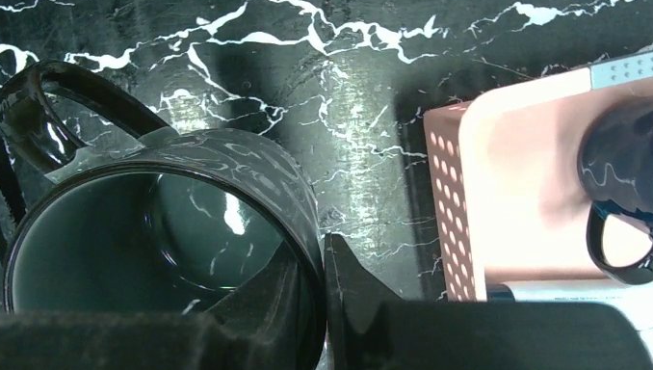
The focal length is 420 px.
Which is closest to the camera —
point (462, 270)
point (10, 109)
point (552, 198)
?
point (10, 109)

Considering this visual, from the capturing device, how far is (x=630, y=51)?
0.907 ft

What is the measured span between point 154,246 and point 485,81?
8.75 inches

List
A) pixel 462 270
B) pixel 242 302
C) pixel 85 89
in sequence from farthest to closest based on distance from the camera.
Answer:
1. pixel 462 270
2. pixel 85 89
3. pixel 242 302

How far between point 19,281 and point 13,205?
0.638 feet

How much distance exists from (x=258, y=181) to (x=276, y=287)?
4.0 cm

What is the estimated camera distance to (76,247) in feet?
0.445

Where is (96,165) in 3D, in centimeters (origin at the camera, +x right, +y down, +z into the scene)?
(-6.3, -0.5, 11.3)

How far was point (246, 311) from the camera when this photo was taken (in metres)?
0.077

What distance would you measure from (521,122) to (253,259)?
20.2 cm

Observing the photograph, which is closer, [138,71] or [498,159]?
[138,71]

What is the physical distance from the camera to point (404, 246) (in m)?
0.297

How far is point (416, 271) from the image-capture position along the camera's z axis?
0.993ft

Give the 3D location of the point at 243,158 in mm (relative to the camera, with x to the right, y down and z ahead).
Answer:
(-27, -9, 135)

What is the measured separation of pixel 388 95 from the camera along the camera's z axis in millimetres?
270

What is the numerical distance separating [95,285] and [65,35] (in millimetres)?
176

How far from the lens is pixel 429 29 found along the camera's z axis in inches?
10.31

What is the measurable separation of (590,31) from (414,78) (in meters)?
0.119

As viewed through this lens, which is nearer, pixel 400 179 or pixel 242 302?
pixel 242 302

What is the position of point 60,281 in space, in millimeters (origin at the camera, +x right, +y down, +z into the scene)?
(-86, 31, 131)

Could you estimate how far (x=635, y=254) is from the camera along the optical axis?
12.25 inches

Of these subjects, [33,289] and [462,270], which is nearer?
[33,289]

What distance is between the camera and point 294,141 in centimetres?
27.2
